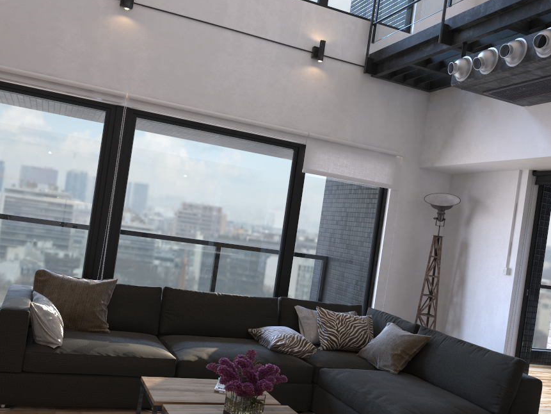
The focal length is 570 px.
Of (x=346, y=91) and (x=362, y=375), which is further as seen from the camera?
(x=346, y=91)

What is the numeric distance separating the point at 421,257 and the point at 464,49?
2.18 meters

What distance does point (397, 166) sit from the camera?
5.53 metres

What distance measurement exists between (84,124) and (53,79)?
402 mm

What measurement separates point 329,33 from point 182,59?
55.6 inches

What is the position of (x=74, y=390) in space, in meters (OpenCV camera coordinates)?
(-1.18, 1.08, 3.29)

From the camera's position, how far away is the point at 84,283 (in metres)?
3.89

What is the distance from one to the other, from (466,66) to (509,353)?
2449 millimetres

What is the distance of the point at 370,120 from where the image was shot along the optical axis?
17.8 feet

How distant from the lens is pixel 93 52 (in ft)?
14.7

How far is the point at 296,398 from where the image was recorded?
3.81 m

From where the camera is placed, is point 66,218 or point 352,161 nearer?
point 66,218

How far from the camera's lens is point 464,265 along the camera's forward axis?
17.7ft

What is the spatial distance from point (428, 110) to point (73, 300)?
3.77 metres

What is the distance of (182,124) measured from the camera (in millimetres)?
4813

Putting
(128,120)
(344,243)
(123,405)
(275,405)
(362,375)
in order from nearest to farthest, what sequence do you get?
(275,405)
(123,405)
(362,375)
(128,120)
(344,243)

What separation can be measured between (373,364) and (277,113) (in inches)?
90.7

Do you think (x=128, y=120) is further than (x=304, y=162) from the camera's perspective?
No

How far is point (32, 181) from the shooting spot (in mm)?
4391

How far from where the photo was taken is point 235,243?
5024 mm

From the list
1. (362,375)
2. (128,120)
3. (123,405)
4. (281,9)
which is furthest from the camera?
(281,9)

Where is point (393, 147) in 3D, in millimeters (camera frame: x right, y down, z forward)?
(1136, -576, 5523)

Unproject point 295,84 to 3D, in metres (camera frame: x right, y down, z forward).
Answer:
(0.18, -1.10, 5.13)
